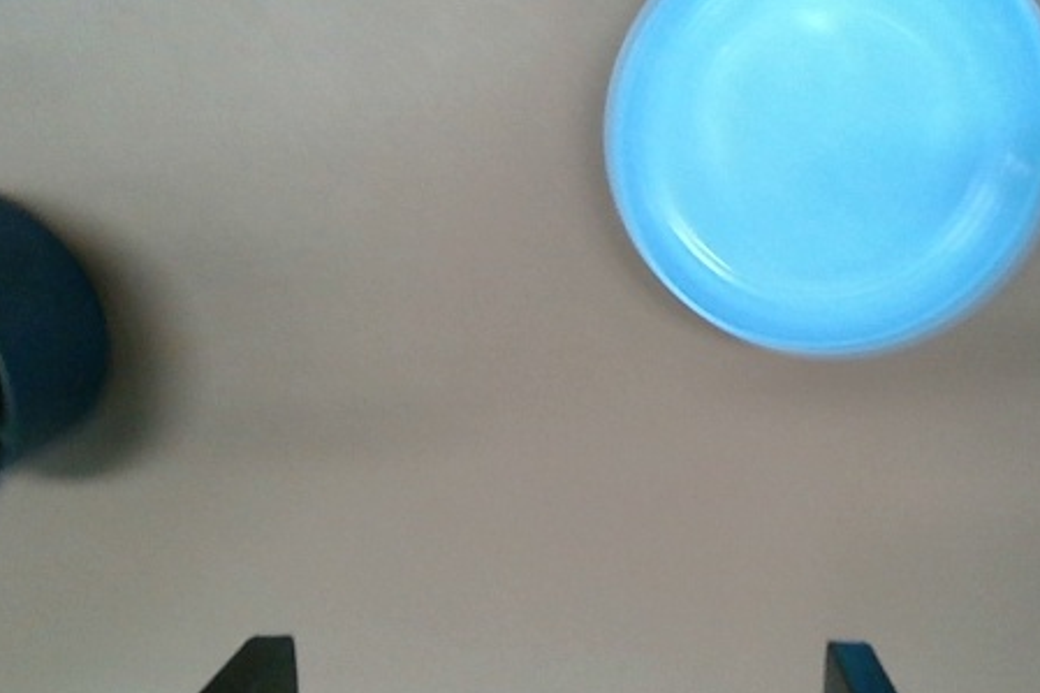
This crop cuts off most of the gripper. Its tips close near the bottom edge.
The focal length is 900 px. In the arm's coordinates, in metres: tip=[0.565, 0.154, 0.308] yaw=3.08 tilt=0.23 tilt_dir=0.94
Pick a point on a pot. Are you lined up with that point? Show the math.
Pot: at (12, 358)
Going straight down, the gripper lands at: (675, 277)
Error right in the image ≈ -0.321 m
Error up in the image ≈ -0.035 m
Image right, in the arm's axes = (cos(yaw), sin(yaw)) = (cos(3.08), sin(3.08)) = (-0.998, 0.062)
Image up, in the arm's axes = (-sin(yaw), cos(yaw)) = (-0.062, -0.998)
Move = error right × image right + error up × image up = -0.321 × (-0.998, 0.062) + (-0.035) × (-0.062, -0.998) = (0.323, 0.015) m
Goal = tip + move = (0.565, 0.154) + (0.323, 0.015) = (0.888, 0.169) m
Distance to move = √(0.323² + 0.015²) = 0.323 m
Lined up (within 0.02 m)? 0.323 ≥ 0.02, so no
